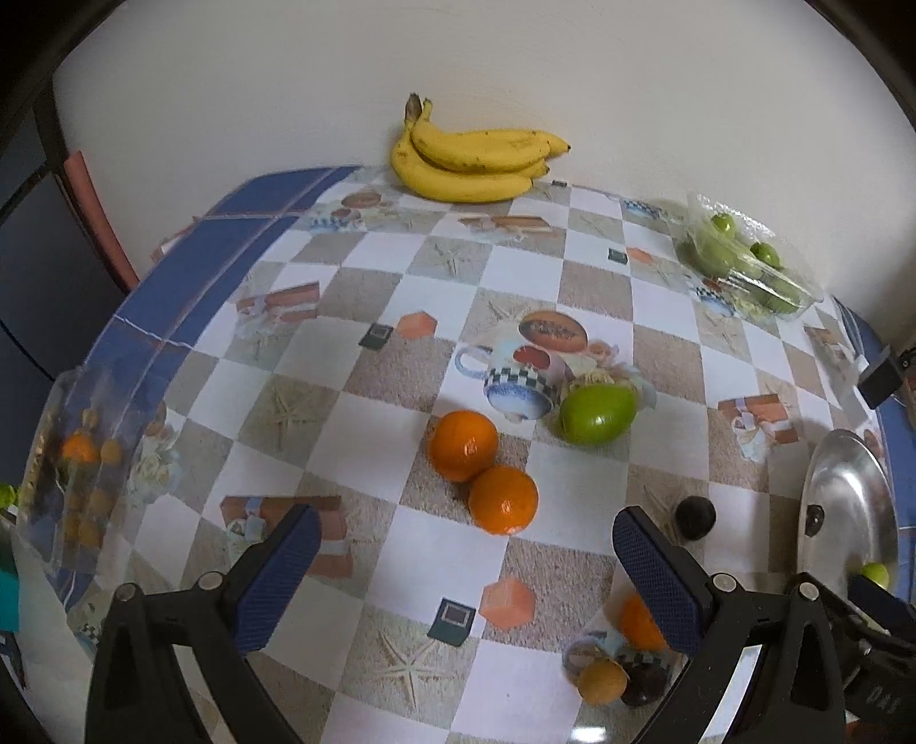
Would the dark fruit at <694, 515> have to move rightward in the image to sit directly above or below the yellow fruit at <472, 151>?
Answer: no
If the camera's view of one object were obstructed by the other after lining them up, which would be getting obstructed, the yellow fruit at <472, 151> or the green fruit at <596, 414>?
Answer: the yellow fruit
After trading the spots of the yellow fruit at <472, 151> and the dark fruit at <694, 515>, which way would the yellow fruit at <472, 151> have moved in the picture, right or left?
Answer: right
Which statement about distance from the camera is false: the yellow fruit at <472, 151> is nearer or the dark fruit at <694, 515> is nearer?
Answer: the yellow fruit is nearer
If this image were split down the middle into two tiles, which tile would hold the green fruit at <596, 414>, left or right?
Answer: right
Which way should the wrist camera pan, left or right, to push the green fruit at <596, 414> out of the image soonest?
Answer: left
